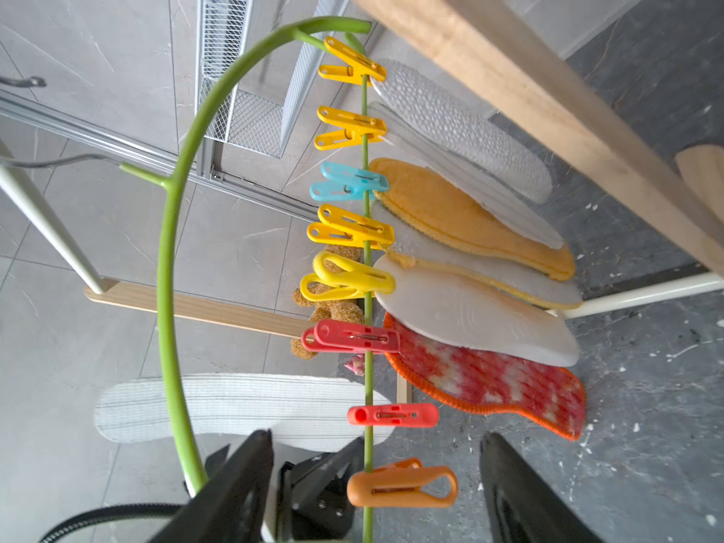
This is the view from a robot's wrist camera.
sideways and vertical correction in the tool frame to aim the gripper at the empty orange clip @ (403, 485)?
right 1 centimetre, then down 7 centimetres
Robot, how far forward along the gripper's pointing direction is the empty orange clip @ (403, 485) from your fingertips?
3 centimetres
